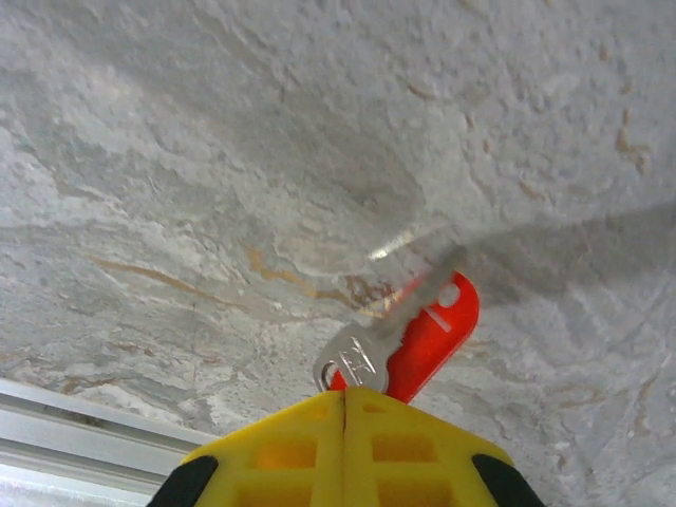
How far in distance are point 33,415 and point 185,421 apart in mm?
55

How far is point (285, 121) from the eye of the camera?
0.278 ft

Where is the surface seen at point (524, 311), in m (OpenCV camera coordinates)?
(0.052, 0.016, 0.115)

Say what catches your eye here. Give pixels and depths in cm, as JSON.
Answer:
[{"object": "silver key", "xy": [356, 364], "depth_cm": 10.8}, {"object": "marble table", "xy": [212, 158], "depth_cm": 8.9}]

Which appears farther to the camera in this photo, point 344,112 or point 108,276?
point 108,276

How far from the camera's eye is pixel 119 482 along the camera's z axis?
0.171 meters

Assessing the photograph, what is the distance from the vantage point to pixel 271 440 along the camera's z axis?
0.235 feet

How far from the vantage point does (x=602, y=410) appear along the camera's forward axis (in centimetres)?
14.3

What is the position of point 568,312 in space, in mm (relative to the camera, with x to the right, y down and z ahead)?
(65, 16, 116)

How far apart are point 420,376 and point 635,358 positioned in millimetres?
73

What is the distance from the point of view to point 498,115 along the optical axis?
0.276 ft

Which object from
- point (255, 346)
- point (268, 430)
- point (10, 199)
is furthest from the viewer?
point (255, 346)

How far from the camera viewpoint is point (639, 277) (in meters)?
0.109

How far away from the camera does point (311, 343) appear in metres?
0.123

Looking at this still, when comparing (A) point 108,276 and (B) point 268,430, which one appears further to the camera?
(A) point 108,276

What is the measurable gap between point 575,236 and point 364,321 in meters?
0.059

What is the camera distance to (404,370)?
0.109 meters

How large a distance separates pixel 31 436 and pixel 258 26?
0.551 ft
